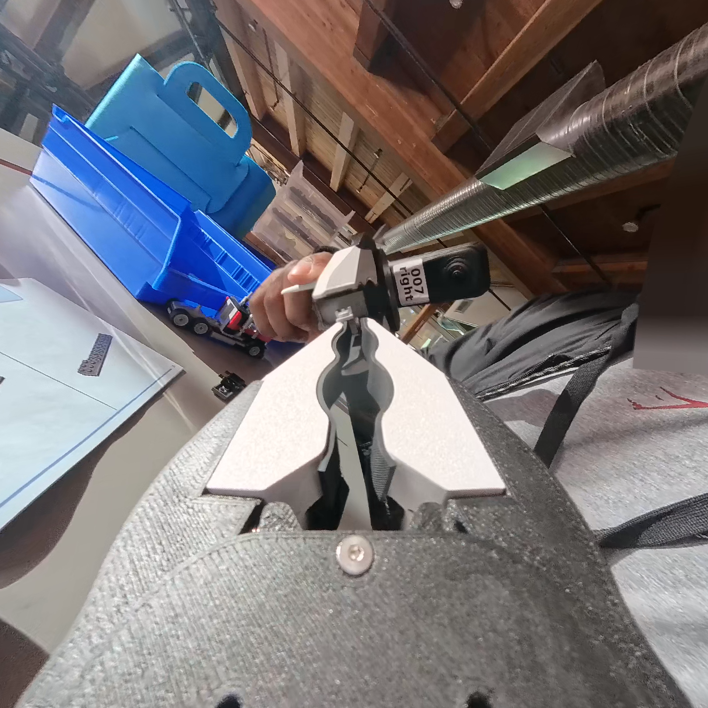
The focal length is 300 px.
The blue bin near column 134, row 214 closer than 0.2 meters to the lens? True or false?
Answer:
false
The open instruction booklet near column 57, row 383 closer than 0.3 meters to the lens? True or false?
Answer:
true
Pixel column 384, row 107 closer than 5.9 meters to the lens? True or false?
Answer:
true
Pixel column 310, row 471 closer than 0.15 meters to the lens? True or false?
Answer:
true
